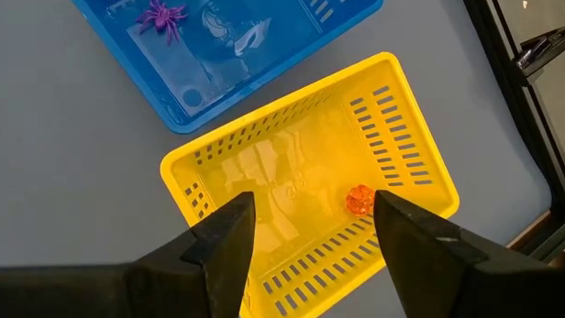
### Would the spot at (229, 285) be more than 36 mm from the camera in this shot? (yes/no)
Yes.

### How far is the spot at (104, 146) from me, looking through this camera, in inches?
Depth: 7.3 in.

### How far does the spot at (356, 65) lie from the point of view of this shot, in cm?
It's 17.5 cm away.

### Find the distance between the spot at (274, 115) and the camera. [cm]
Looks like 17.4 cm.

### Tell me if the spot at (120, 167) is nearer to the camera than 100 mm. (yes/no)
No.

